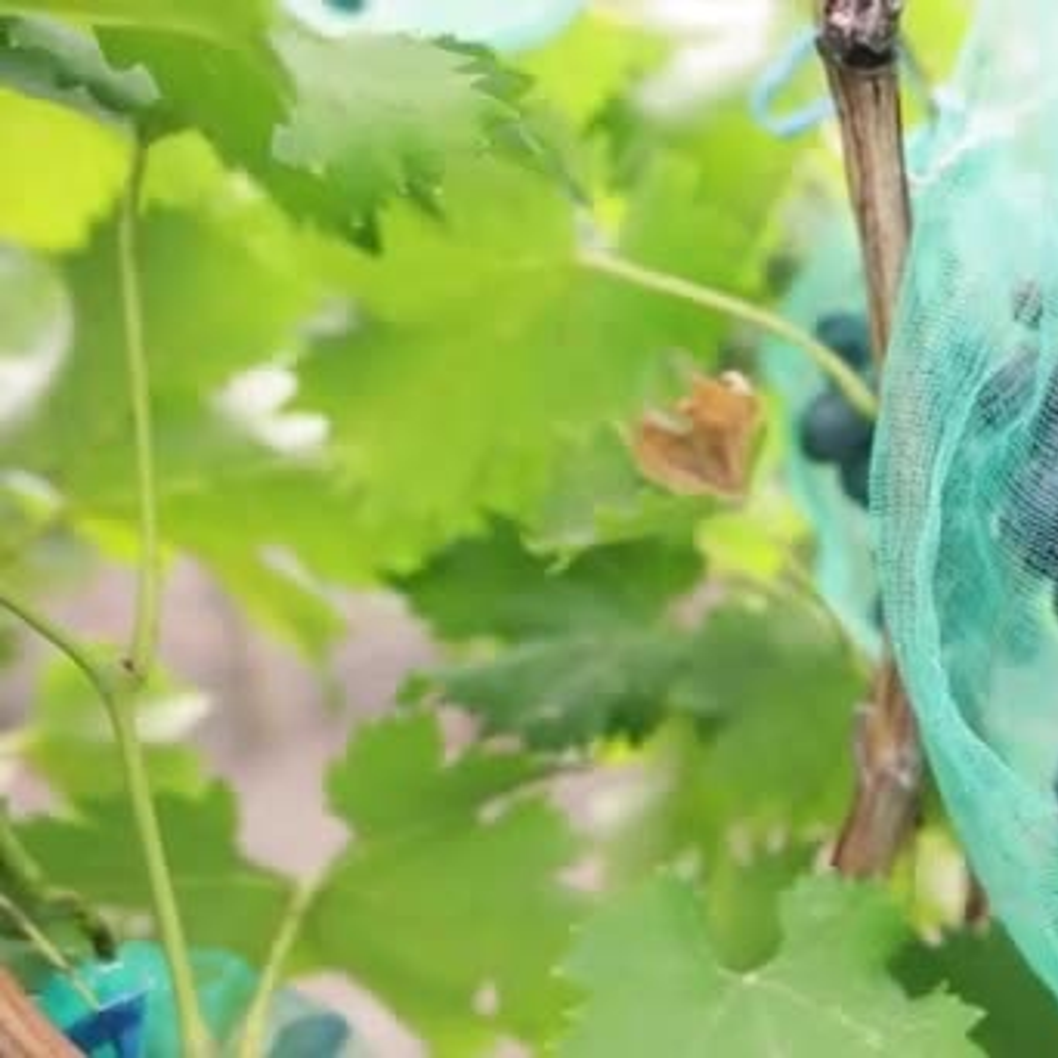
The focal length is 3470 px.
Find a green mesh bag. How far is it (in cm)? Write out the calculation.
Pixel: (830, 428)
Edges: (830, 211), (852, 638)
Size in the image = sqrt((852 - 830)^2 + (638 - 211)^2) = 428 px
Actual size ≈ 13.1 cm
Depth = focal length * actual size / size in the image = 3470 * 13.1 / 428 = 106.2 cm
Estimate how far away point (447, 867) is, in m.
1.037
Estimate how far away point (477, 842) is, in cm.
104.2
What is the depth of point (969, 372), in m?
0.827
